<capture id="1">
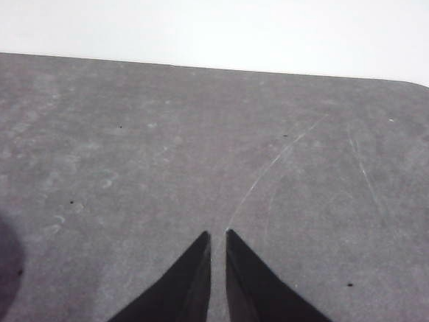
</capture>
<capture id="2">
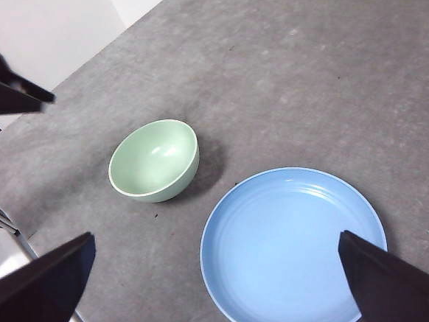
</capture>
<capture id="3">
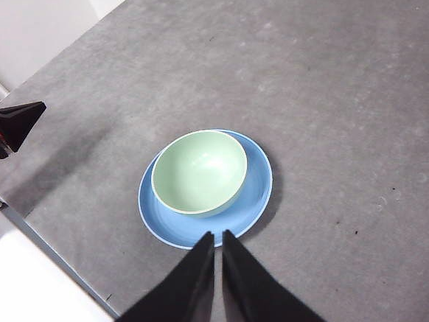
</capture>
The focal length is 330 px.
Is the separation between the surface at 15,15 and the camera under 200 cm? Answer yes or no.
yes
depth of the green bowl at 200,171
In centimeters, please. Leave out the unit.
50.3
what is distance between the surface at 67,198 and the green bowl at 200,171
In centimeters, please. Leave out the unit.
23.0
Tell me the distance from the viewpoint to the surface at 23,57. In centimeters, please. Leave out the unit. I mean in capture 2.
124.7
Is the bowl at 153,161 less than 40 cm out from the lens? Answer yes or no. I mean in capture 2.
no
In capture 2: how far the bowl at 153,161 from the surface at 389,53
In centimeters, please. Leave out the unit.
40.2
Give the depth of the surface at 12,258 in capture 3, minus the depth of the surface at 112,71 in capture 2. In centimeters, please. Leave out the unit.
-22.9
